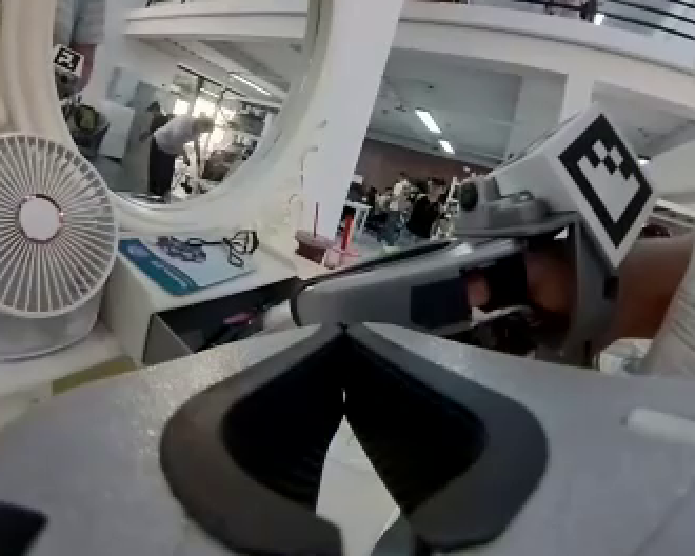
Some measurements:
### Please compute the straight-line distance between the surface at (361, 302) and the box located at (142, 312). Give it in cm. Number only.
23.6

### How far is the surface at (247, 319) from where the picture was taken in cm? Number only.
40.3

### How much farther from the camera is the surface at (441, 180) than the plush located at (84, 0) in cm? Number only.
not visible

